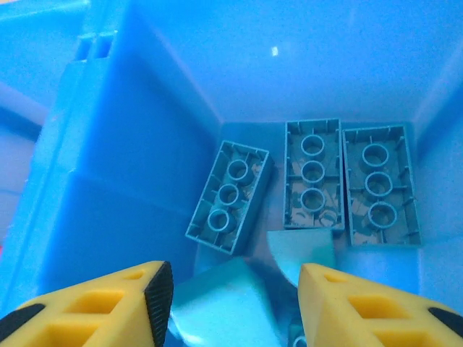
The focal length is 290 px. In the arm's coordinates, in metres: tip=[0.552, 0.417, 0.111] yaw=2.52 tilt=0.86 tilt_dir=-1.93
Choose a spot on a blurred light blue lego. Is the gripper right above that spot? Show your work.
Blurred light blue lego: pixel (225, 304)
Going straight down, the gripper lands at: (272, 276)
Error right in the picture: about -0.019 m
Error up in the picture: about -0.013 m
Picture right, in the arm's axes = (cos(yaw), sin(yaw)) = (cos(2.52), sin(2.52)) = (-0.813, 0.582)
Picture up, in the arm's axes = (-sin(yaw), cos(yaw)) = (-0.582, -0.813)
Move = error right * picture right + error up * picture up = -0.019 * (-0.813, 0.582) + (-0.013) * (-0.582, -0.813) = (0.023, 0.000) m
New position = tip + move = (0.552, 0.417) + (0.023, 0.000) = (0.575, 0.417) m
Length of the move = sqrt(0.023^2 + 0.000^2) = 0.023 m
Lined up (within 0.02 m)? 0.023 >= 0.02, so no
